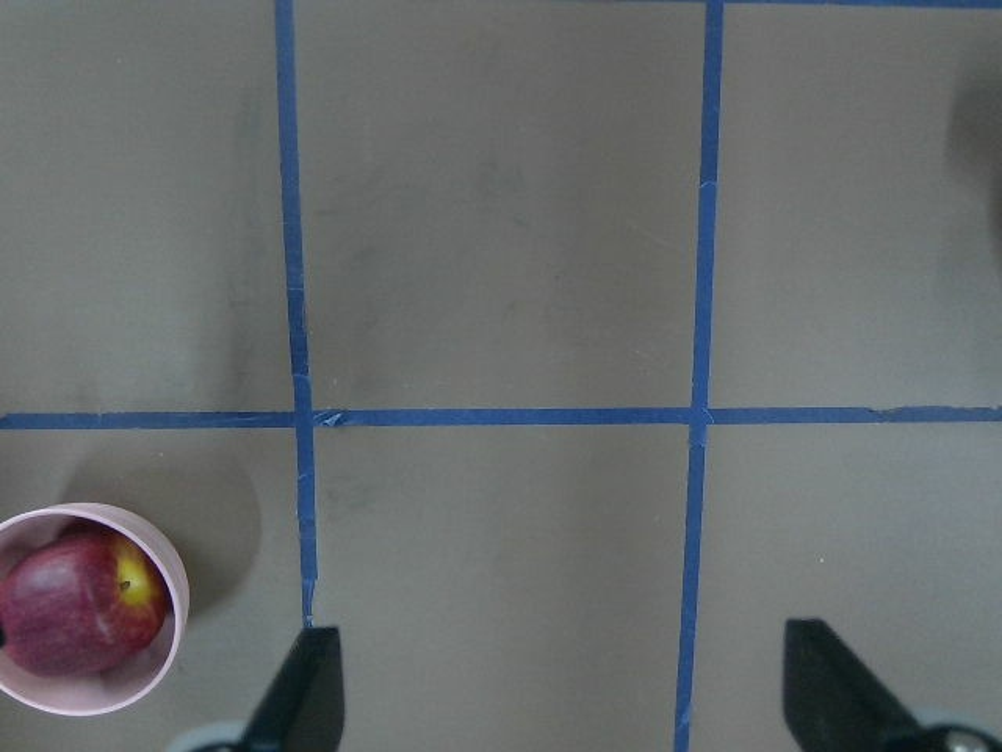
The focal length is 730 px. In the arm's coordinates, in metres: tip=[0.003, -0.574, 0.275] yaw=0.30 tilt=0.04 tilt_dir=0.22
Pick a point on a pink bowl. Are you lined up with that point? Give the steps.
Pink bowl: at (116, 688)
Spot straight below the gripper: (509, 426)
Offset right in the image ≈ -0.225 m
Offset up in the image ≈ -0.135 m
Image right, in the arm's axes = (cos(yaw), sin(yaw)) = (cos(0.30), sin(0.30)) = (0.955, 0.296)
Image up, in the arm's axes = (-sin(yaw), cos(yaw)) = (-0.296, 0.955)
Move = offset right × image right + offset up × image up = -0.225 × (0.955, 0.296) + (-0.135) × (-0.296, 0.955) = (-0.175, -0.196) m
Target = tip + move = (0.003, -0.574) + (-0.175, -0.196) = (-0.172, -0.770) m
Distance to move = √((-0.175)² + (-0.196)²) = 0.263 m
Lined up (within 0.02 m)? 0.263 ≥ 0.02, so no
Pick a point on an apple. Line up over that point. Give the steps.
Apple: at (85, 602)
Spot straight below the gripper: (509, 426)
Offset right in the image ≈ -0.225 m
Offset up in the image ≈ -0.075 m
Image right, in the arm's axes = (cos(yaw), sin(yaw)) = (cos(0.30), sin(0.30)) = (0.955, 0.296)
Image up, in the arm's axes = (-sin(yaw), cos(yaw)) = (-0.296, 0.955)
Move = offset right × image right + offset up × image up = -0.225 × (0.955, 0.296) + (-0.075) × (-0.296, 0.955) = (-0.193, -0.138) m
Target = tip + move = (0.003, -0.574) + (-0.193, -0.138) = (-0.190, -0.712) m
Distance to move = √((-0.193)² + (-0.138)²) = 0.237 m
Lined up to begin with (within 0.02 m)? 0.237 ≥ 0.02, so no
